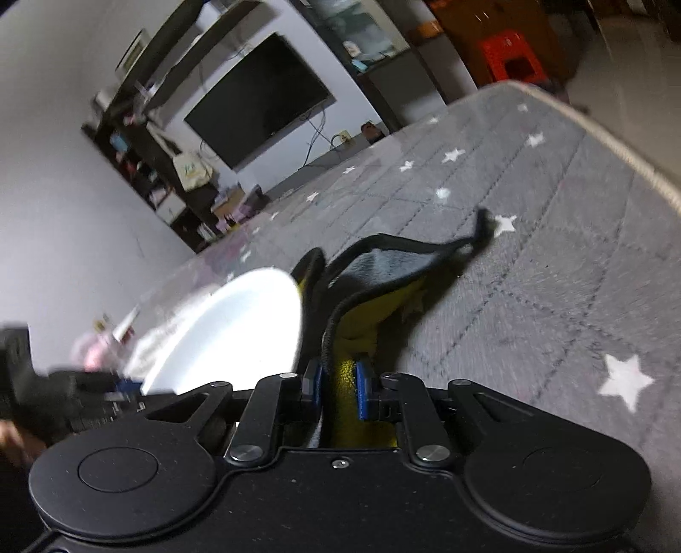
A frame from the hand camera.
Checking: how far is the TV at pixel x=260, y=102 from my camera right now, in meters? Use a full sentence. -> The TV at pixel x=260, y=102 is at a depth of 2.03 m.
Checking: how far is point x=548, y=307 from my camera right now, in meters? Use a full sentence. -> Point x=548, y=307 is at a depth of 0.13 m.
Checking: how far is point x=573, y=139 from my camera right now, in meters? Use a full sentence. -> Point x=573, y=139 is at a depth of 0.18 m.
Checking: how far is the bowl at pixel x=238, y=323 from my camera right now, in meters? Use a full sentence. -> The bowl at pixel x=238, y=323 is at a depth of 0.25 m.
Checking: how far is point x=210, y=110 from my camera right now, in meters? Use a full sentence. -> Point x=210, y=110 is at a depth of 2.08 m.
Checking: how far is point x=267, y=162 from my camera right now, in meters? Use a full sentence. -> Point x=267, y=162 is at a depth of 2.43 m.
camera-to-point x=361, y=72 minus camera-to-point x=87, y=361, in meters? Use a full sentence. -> Relative to point x=87, y=361, point x=361, y=72 is further back by 0.93 m.
